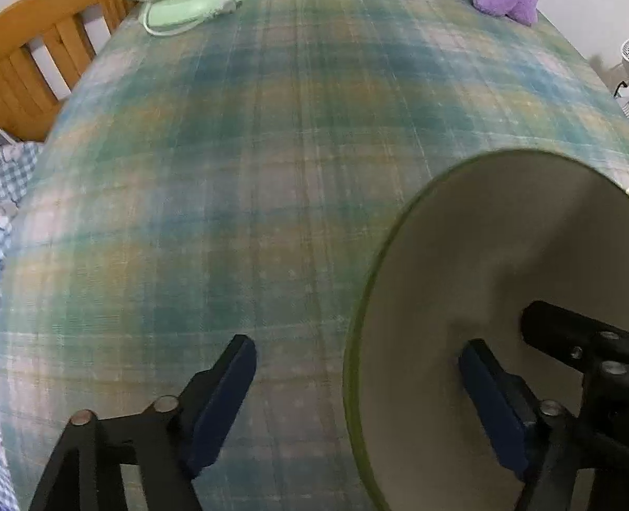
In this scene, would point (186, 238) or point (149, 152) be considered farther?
point (149, 152)

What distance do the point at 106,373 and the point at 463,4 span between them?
1.856ft

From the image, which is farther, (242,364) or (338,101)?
(338,101)

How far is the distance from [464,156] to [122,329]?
25.2cm

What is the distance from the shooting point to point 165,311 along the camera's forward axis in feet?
0.544

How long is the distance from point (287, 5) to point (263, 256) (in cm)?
31.4

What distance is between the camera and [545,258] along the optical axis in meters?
0.100

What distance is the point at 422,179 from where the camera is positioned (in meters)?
0.197

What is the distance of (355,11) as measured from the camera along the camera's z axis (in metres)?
0.289

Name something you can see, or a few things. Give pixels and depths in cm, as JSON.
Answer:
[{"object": "plaid-covered table", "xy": [249, 149], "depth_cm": 20.6}]

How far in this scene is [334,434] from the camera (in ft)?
0.468

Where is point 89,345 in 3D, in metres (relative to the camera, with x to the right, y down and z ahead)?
(-0.140, 0.054, 0.157)

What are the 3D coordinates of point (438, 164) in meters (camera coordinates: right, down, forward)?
(0.084, -0.063, 0.202)

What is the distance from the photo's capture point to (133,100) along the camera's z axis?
9.15 inches

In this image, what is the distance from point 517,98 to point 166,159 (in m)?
0.311

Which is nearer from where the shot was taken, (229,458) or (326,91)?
(229,458)

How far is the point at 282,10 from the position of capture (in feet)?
0.946

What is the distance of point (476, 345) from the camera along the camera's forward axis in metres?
0.096
